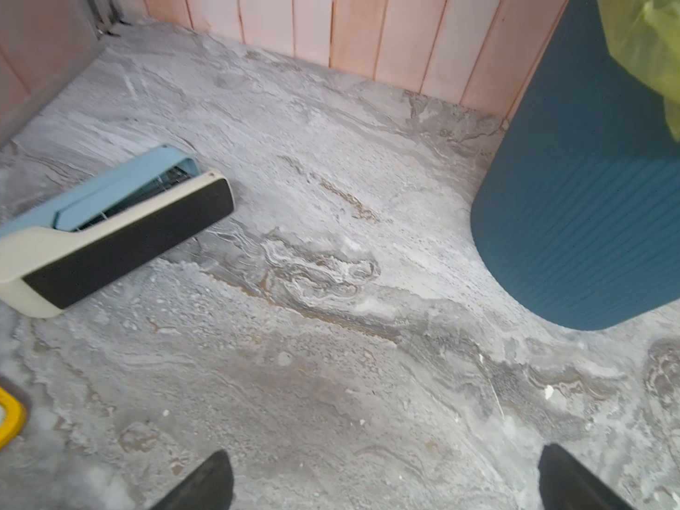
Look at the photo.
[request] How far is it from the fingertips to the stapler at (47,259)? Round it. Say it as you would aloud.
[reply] twenty-three centimetres
